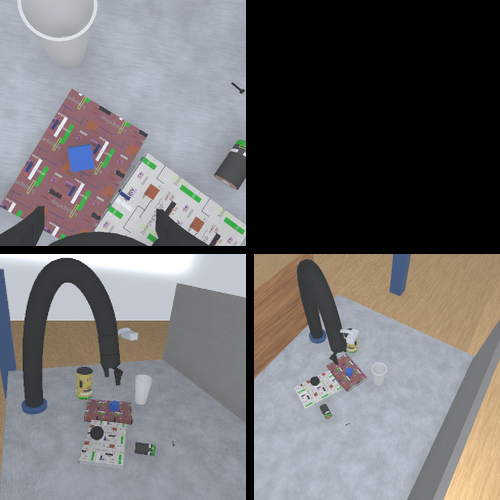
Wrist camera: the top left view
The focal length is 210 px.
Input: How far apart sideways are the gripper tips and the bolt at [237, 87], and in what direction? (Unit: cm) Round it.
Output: 20 cm to the right
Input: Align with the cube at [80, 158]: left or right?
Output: left
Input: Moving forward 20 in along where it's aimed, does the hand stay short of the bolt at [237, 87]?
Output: nope
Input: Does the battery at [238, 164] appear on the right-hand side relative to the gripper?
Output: yep
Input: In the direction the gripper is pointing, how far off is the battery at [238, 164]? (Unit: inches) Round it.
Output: 6 in
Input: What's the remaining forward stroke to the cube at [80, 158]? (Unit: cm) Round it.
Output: 11 cm
